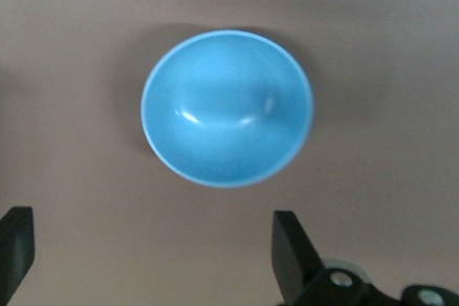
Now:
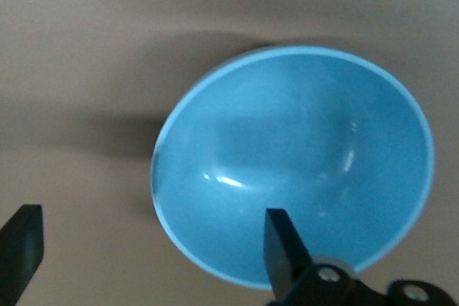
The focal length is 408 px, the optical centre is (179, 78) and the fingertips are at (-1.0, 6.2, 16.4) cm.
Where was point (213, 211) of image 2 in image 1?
[182, 138]
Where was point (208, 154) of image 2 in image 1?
[178, 101]
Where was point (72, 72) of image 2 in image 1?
[93, 49]
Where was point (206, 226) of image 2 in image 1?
[179, 148]
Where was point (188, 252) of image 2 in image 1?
[169, 164]
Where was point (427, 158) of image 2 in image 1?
[307, 104]
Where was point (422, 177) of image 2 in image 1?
[305, 116]
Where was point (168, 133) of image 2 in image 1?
[151, 84]
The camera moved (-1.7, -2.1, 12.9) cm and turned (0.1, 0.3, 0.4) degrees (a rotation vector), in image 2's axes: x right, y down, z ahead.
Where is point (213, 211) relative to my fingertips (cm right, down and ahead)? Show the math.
In image 1: (182, 138)
Lens distortion: small
Corrected for the turn = (182, 138) rotated by (-0.1, -0.3, -0.4) degrees = (180, 139)
Disparity in y = 139 - 211 = -72 px
Pixels from centre = 139 - 78 = 61 px
Depth = (focal length * move down - pixels from centre * move ahead) / disparity = (408 * (-2.1) - 61 * 12.9) / (-72) = (-856.8 - 786.9) / (-72) = -1643.7 / (-72) = 22.8 cm
Right of the camera = (x - centre x) * depth / focal length = (213 - 179) * 22.8 / 408 = 1.9 cm
Down from the camera = (y - centre y) * depth / focal length = (211 - 78) * 22.8 / 408 = 7.4 cm
Offset = (right, down, depth) - fingertips = (1.9, 7.4, 22.8) - (-1.0, 6.2, 16.4) = (2.9, 1.2, 6.4) cm
Would closing now pinch that exact spot? no
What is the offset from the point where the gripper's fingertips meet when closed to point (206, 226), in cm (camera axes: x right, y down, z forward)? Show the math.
In image 1: (179, 148)
Lens distortion: small
Corrected for the turn = (179, 148) rotated by (-0.1, -0.3, -0.4) degrees = (177, 149)
Disparity in y = 149 - 226 = -77 px
Pixels from centre = 149 - 78 = 71 px
Depth = (focal length * move down - pixels from centre * move ahead) / disparity = (408 * (-2.1) - 71 * 12.9) / (-77) = (-856.8 - 915.9) / (-77) = -1772.7 / (-77) = 23.0 cm
Right of the camera = (x - centre x) * depth / focal length = (206 - 179) * 23.0 / 408 = 1.5 cm
Down from the camera = (y - centre y) * depth / focal length = (226 - 78) * 23.0 / 408 = 8.3 cm
Offset = (right, down, depth) - fingertips = (1.5, 8.3, 23.0) - (-1.0, 6.2, 16.4) = (2.5, 2.1, 6.6) cm
Would closing now pinch that exact spot? no
